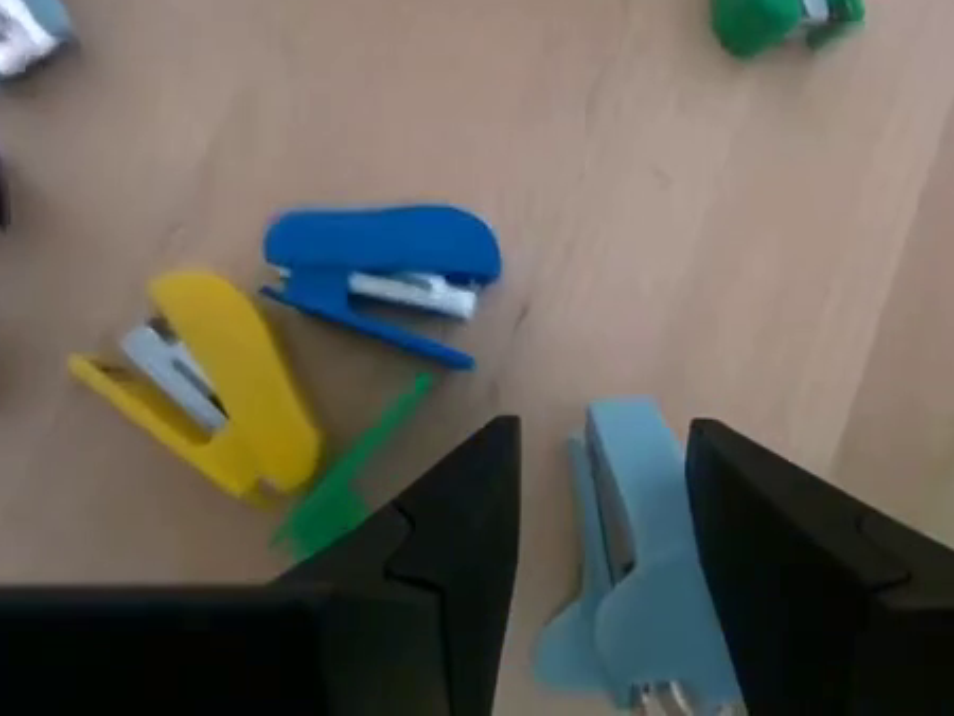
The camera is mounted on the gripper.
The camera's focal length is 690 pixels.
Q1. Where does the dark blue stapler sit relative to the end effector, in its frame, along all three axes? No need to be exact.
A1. 3 centimeters to the left, 3 centimeters up, 2 centimeters forward

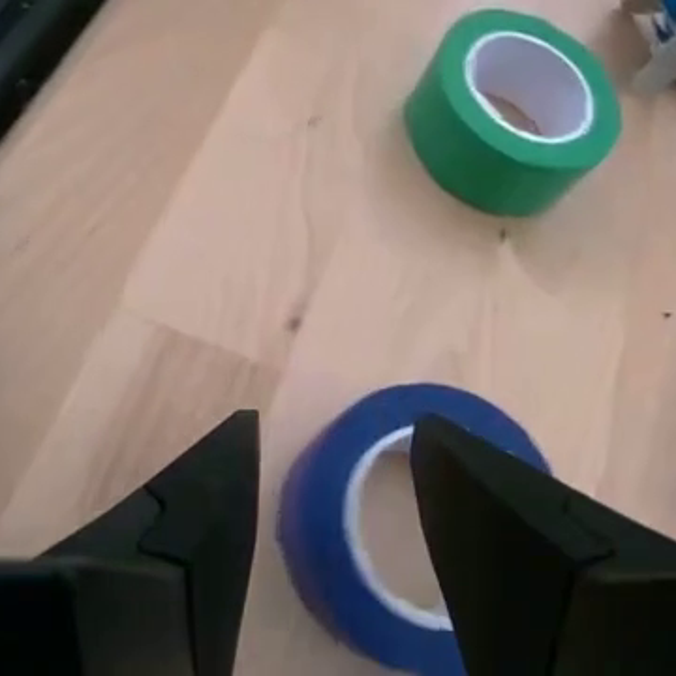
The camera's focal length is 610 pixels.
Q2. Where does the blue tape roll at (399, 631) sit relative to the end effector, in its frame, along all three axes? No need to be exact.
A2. 1 centimeter to the right, 4 centimeters down, 0 centimeters back

